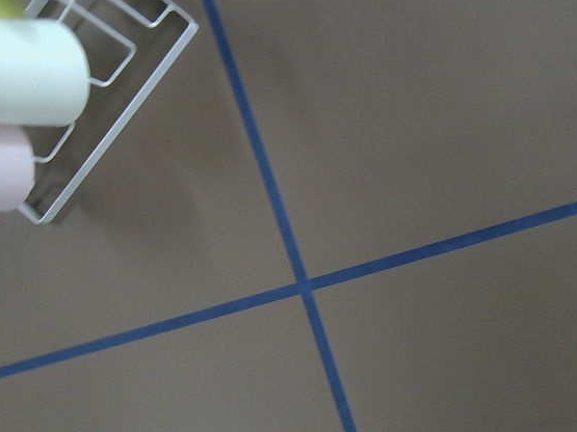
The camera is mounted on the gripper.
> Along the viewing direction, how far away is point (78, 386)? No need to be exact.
0.43 meters
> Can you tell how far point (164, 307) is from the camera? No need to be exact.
0.41 meters
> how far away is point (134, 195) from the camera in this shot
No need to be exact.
0.42 meters
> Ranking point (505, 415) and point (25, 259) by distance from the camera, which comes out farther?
point (25, 259)
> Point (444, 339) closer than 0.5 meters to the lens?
yep
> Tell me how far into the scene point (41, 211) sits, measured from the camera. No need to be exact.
0.43 meters
